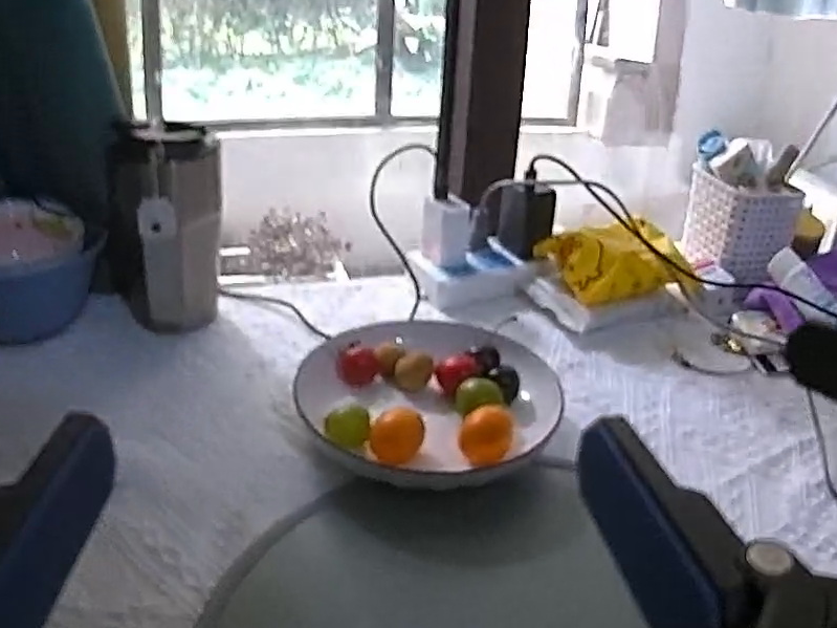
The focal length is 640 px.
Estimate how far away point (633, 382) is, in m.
0.459
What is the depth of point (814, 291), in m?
0.451
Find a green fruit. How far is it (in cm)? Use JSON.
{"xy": [476, 395], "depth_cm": 39.7}
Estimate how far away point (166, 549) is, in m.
0.313
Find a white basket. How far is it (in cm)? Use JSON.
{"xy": [738, 230], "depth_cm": 53.4}
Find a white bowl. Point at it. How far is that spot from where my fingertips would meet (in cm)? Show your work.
Where the fingertips would meet: at (338, 418), depth ≈ 13.1 cm
White bowl: at (318, 390), depth ≈ 43.0 cm
Forward = object depth − fingertip depth = 43.0 − 13.1 = 29.9 cm
Right of the fingertips ≈ -1.4 cm
Down from the fingertips ≈ 6.0 cm
Straight-line distance = √(forward² + right² + down²) = √(29.9² + (-1.4)² + 6.0²) = 30.5 cm
